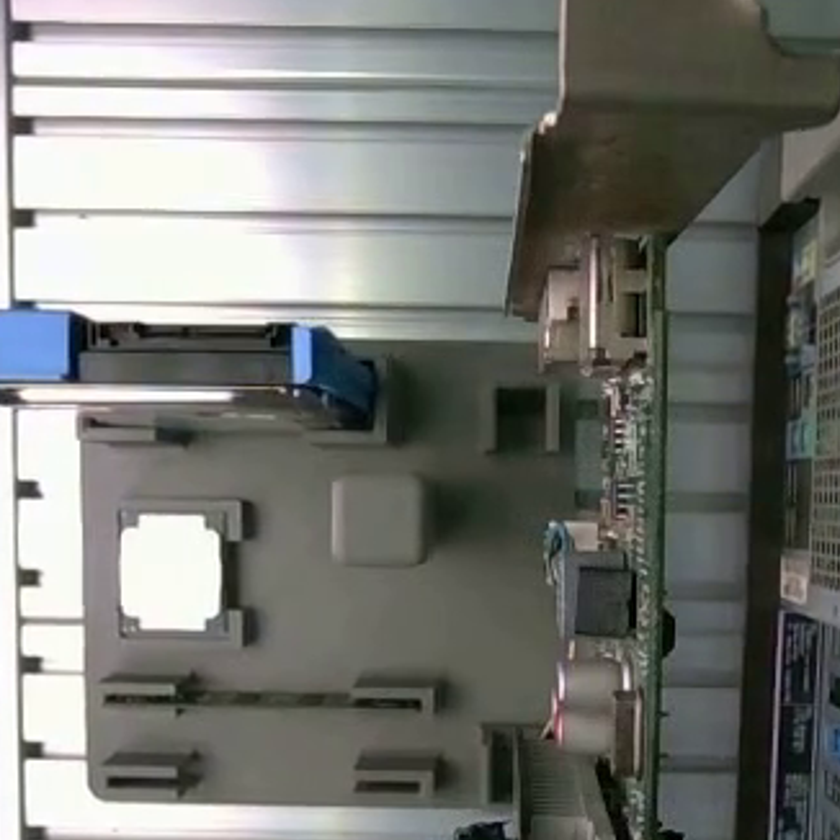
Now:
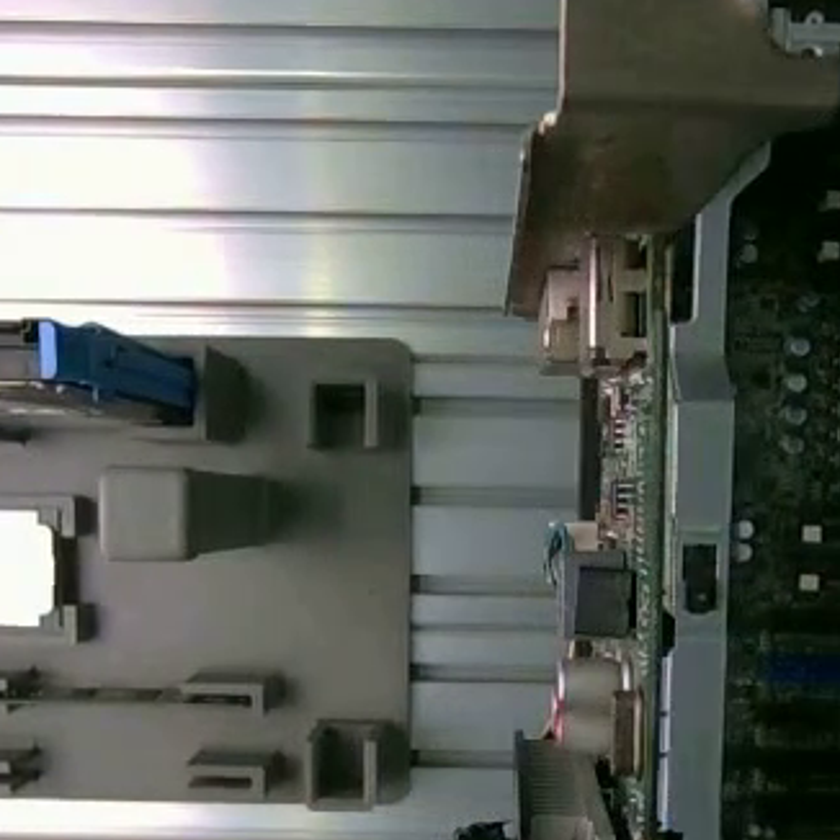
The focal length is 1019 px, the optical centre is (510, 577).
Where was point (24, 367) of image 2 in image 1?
[269, 371]
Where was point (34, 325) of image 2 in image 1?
[283, 330]
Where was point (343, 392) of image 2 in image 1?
[517, 396]
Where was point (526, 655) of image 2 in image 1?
[687, 659]
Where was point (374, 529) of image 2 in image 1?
[539, 533]
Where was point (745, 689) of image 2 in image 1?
out of view
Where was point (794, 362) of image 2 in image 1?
out of view
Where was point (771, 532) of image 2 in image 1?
out of view
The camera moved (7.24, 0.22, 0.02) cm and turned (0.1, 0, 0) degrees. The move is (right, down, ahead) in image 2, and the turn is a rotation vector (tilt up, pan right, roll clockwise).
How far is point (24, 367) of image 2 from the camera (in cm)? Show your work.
Match in image 1: (269, 371)
Lens distortion: small
With the camera's turn undone = (269, 371) rotated by (-0.1, 0, 0) degrees = (269, 373)
Parallax in x = 269 - 24 = 245 px
Pixels from centre = 269 - 510 = -241 px
Depth = (focal length * move right - pixels from centre * move ahead) / parallax = (1019 * 7.24 - (-241) * 0.02) / 245 = (7377.56 - (-4.82)) / 245 = 7382.38 / 245 = 30.1 cm
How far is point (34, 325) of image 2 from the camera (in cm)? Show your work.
Match in image 1: (283, 330)
Lens distortion: small
With the camera's turn undone = (283, 330) rotated by (-0.1, 0, 0) degrees = (283, 332)
Parallax in x = 283 - 34 = 249 px
Pixels from centre = 283 - 510 = -227 px
Depth = (focal length * move right - pixels from centre * move ahead) / parallax = (1019 * 7.24 - (-227) * 0.02) / 249 = (7377.56 - (-4.54)) / 249 = 7382.1 / 249 = 29.6 cm
